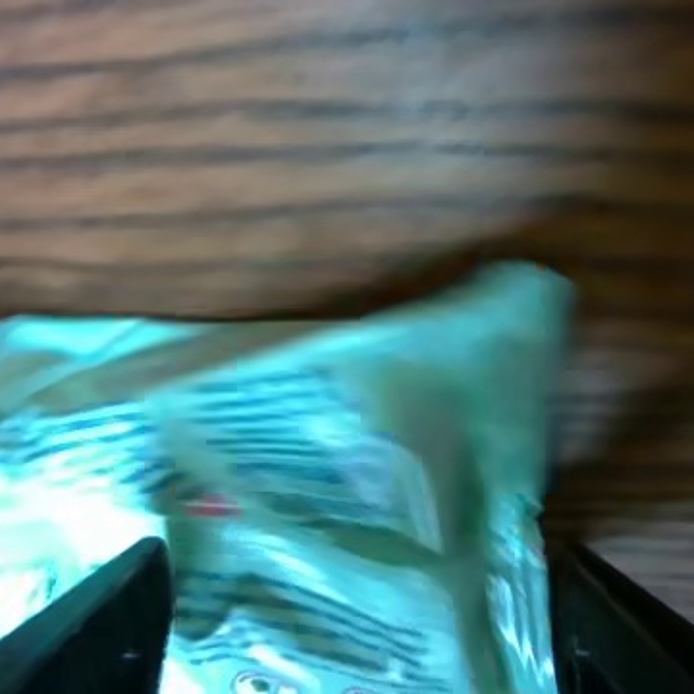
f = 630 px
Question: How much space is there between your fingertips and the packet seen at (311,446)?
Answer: approximately 0.8 in

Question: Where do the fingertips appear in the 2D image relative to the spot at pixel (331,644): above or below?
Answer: above

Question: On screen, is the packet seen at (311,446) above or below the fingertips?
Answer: above

